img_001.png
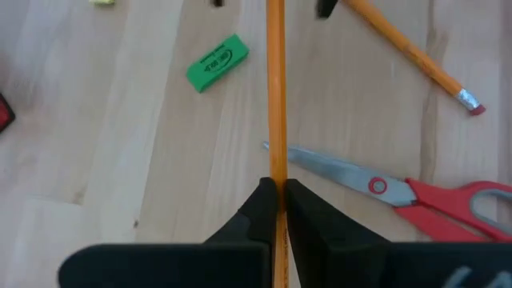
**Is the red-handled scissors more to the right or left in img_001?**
Right.

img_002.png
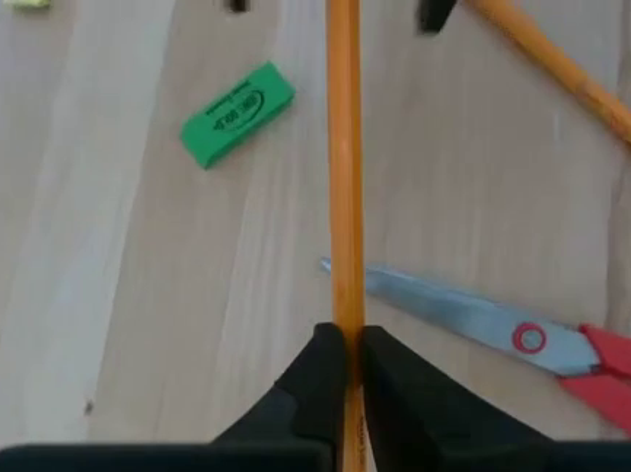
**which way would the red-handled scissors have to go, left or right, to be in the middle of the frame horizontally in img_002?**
Left.

